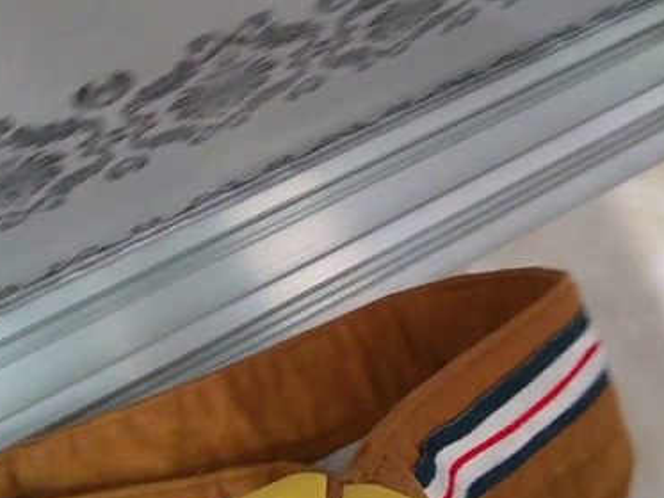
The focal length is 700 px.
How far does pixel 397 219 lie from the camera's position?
27.5 cm

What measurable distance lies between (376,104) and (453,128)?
0.164 ft

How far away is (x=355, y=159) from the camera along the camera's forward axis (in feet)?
1.016

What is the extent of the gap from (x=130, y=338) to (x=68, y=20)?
0.172 m

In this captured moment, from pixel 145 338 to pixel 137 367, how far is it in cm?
2.9

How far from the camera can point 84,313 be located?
0.277m

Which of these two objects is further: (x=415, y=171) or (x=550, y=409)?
(x=415, y=171)

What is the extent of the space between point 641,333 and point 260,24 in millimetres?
194

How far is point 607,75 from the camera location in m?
0.326

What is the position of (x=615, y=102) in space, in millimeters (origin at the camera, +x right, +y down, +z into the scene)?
(128, -66, 317)

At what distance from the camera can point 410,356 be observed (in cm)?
24.6

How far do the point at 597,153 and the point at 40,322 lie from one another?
23.4 cm

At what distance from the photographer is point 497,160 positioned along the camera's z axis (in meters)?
0.308

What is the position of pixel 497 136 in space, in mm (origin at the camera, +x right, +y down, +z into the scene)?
(74, -51, 315)

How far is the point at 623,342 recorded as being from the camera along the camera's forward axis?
0.877ft

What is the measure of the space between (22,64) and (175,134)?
2.92 inches

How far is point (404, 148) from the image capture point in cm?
31.4

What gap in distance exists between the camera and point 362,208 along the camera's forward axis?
0.303 meters

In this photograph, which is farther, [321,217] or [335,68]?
[321,217]

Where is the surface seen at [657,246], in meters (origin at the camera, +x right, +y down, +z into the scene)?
(0.130, -0.001, 0.278)
